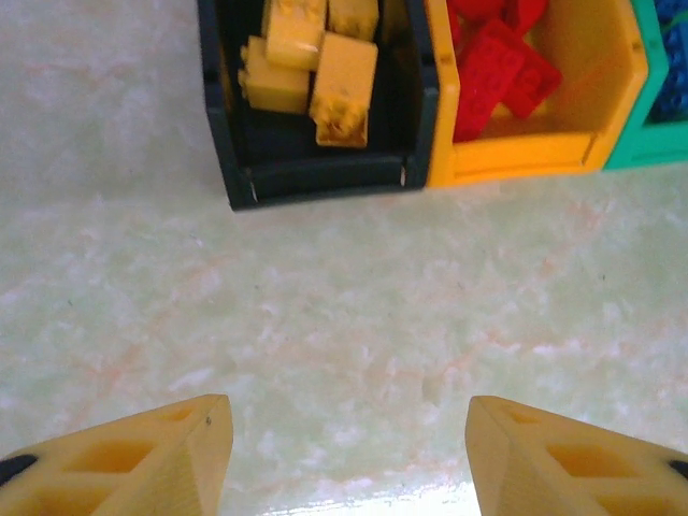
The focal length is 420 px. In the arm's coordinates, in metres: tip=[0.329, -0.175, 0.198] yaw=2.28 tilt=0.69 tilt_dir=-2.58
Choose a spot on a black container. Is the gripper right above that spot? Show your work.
Black container: at (313, 183)
Where the gripper would land: (315, 350)
Error right in the image: about -0.005 m
Error up in the image: about 0.098 m
Image right, in the arm's axes = (cos(yaw), sin(yaw)) = (cos(2.28), sin(2.28)) = (-0.651, 0.759)
Image up, in the arm's axes = (-sin(yaw), cos(yaw)) = (-0.759, -0.651)
Move = error right * image right + error up * image up = -0.005 * (-0.651, 0.759) + 0.098 * (-0.759, -0.651) = (-0.071, -0.068) m
Goal = tip + move = (0.329, -0.175) + (-0.071, -0.068) = (0.258, -0.243) m
Distance to move = sqrt((-0.071)^2 + (-0.068)^2) = 0.098 m
Lined up (within 0.02 m)? 0.098 >= 0.02, so no
